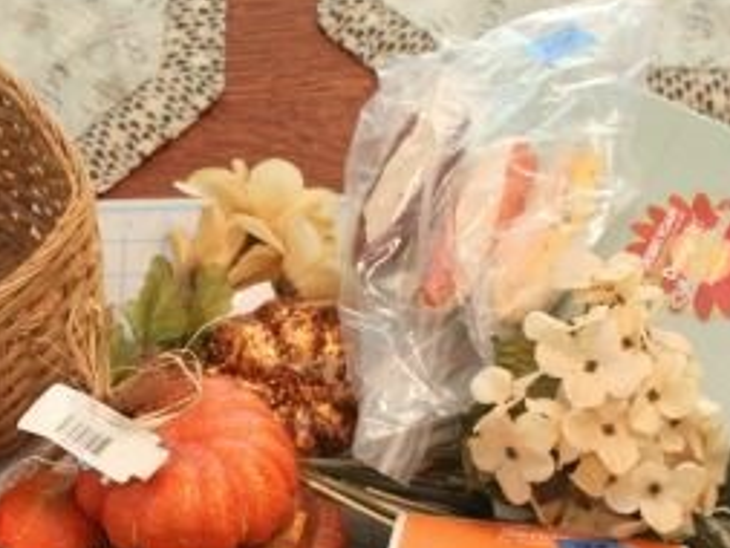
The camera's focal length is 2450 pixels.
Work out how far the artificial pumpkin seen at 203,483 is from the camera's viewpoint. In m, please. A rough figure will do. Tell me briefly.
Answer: Estimated at 1.3 metres.
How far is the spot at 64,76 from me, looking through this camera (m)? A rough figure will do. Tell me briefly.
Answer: Approximately 1.7 metres.
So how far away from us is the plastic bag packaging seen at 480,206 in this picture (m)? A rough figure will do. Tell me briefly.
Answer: Around 1.3 metres.
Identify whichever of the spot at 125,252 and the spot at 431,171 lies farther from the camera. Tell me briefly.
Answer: Farther: the spot at 125,252
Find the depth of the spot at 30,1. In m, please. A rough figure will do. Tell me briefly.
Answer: That's 1.7 metres.
